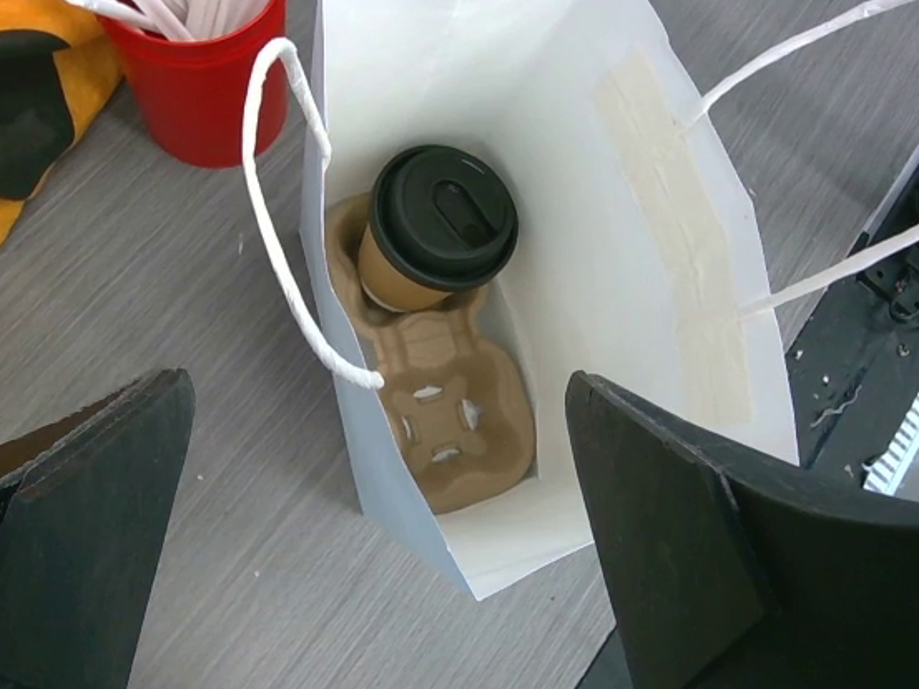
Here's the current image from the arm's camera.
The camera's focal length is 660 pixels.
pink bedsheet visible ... false
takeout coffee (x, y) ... (439, 221)
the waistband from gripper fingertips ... not in this picture
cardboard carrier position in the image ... (444, 409)
